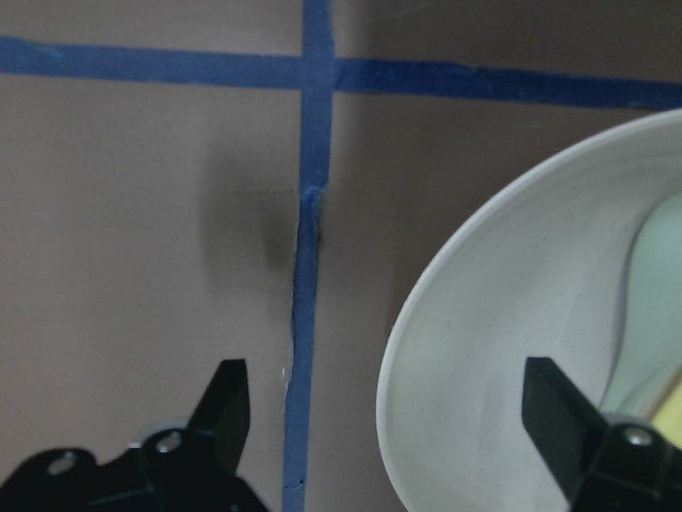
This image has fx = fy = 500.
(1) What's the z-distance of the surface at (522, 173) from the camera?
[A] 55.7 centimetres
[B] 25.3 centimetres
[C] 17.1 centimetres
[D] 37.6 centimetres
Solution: [C]
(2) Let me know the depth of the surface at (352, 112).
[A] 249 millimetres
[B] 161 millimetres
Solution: [B]
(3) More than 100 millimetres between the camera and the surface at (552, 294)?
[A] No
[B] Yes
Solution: [B]
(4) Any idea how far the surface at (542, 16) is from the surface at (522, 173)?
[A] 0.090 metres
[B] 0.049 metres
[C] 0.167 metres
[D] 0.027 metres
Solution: [B]
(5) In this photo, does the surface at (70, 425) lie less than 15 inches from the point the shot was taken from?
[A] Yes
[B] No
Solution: [A]
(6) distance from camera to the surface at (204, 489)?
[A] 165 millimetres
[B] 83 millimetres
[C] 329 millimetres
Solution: [B]
